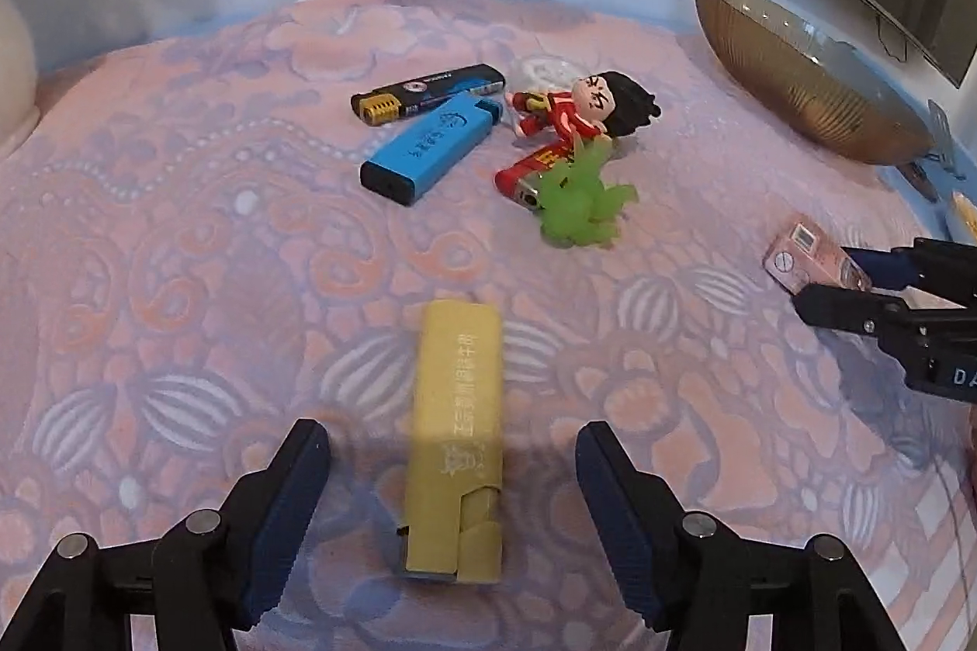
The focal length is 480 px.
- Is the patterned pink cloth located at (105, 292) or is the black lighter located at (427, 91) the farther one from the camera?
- the black lighter
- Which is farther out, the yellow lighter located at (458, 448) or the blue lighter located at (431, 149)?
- the blue lighter
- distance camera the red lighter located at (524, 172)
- approx. 7.2 inches
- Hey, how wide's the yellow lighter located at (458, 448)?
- approx. 0.9 inches
